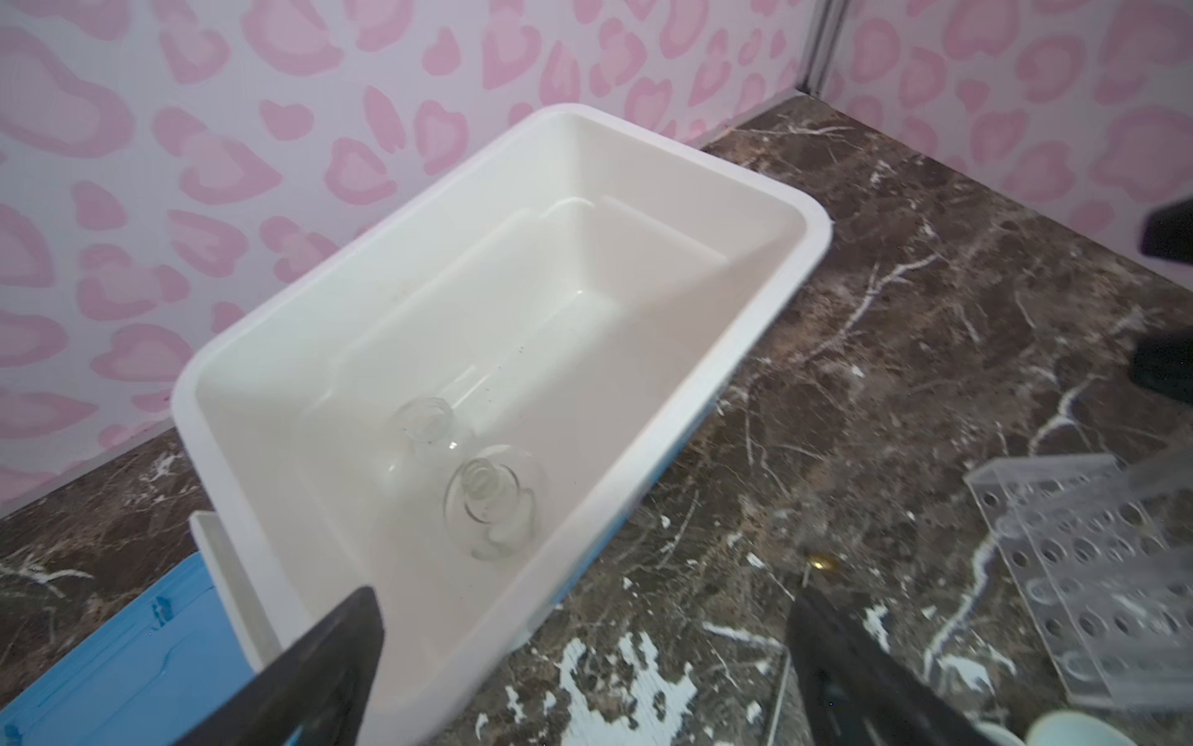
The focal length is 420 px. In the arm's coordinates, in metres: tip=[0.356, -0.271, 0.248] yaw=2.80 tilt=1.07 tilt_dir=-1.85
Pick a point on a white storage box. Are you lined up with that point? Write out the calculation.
White storage box: pixel (565, 293)
Going straight down, the gripper lands at: (616, 656)
Error right in the picture: about -0.034 m
Error up in the picture: about 0.300 m
Picture right, in the arm's axes = (cos(yaw), sin(yaw)) = (cos(2.80), sin(2.80)) = (-0.942, 0.335)
Picture up, in the arm's axes = (-sin(yaw), cos(yaw)) = (-0.335, -0.942)
Move = error right * picture right + error up * picture up = -0.034 * (-0.942, 0.335) + 0.300 * (-0.335, -0.942) = (-0.068, -0.294) m
Goal = tip + move = (0.356, -0.271) + (-0.068, -0.294) = (0.288, -0.565) m
Distance to move = sqrt((-0.068)^2 + (-0.294)^2) = 0.302 m
Lined up (within 0.02 m)? 0.302 >= 0.02, so no
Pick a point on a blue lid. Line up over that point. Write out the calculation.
Blue lid: pixel (159, 666)
Going straight down, the gripper lands at: (616, 656)
Error right in the picture: about -0.344 m
Error up in the picture: about -0.002 m
Picture right, in the arm's axes = (cos(yaw), sin(yaw)) = (cos(2.80), sin(2.80)) = (-0.942, 0.335)
Picture up, in the arm's axes = (-sin(yaw), cos(yaw)) = (-0.335, -0.942)
Move = error right * picture right + error up * picture up = -0.344 * (-0.942, 0.335) + (-0.002) * (-0.335, -0.942) = (0.325, -0.113) m
Goal = tip + move = (0.356, -0.271) + (0.325, -0.113) = (0.681, -0.384) m
Distance to move = sqrt(0.325^2 + (-0.113)^2) = 0.344 m
Lined up already (within 0.02 m)? 0.344 >= 0.02, so no
